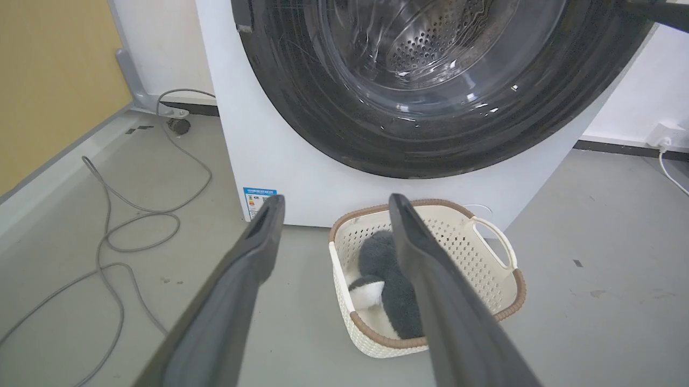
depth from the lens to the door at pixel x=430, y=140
I'd say 414 millimeters.
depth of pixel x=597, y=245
I'd say 679 millimeters.
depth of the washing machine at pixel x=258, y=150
I'd say 468 millimeters.
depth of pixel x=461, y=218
I'd say 528 millimeters.
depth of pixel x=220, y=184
I'd say 742 millimeters.
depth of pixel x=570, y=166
I'd say 945 millimeters.
